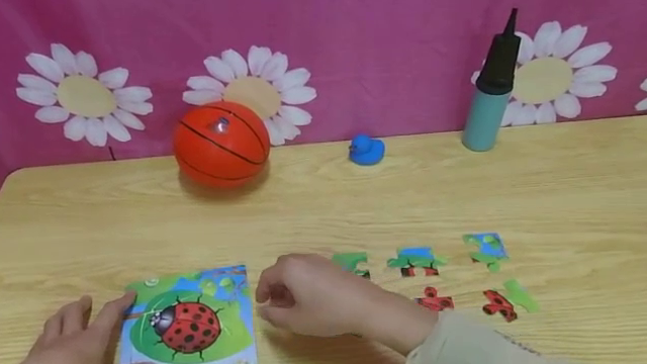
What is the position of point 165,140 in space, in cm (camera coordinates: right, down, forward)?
(-23.9, -6.9, 74.0)

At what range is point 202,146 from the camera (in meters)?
0.640

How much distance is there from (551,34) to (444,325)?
463mm

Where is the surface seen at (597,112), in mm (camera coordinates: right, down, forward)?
(389, -112, 766)

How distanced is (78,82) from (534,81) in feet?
2.038

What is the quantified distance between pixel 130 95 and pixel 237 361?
39.3 centimetres

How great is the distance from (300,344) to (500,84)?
1.385 ft

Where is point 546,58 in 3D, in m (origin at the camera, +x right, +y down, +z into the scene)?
(0.293, -0.183, 0.695)

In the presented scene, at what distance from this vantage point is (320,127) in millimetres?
748

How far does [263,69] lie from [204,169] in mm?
168

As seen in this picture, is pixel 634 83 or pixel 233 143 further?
pixel 634 83

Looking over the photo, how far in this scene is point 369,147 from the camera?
719 mm

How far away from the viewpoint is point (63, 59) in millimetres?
608

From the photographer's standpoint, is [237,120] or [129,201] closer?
[237,120]

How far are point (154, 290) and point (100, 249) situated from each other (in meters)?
0.108

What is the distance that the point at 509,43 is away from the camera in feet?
2.009

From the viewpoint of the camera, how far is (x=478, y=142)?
0.735 m

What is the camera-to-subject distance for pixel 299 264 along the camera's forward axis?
0.490m

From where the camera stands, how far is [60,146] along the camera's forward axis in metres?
0.712

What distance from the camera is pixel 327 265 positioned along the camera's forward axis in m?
0.485
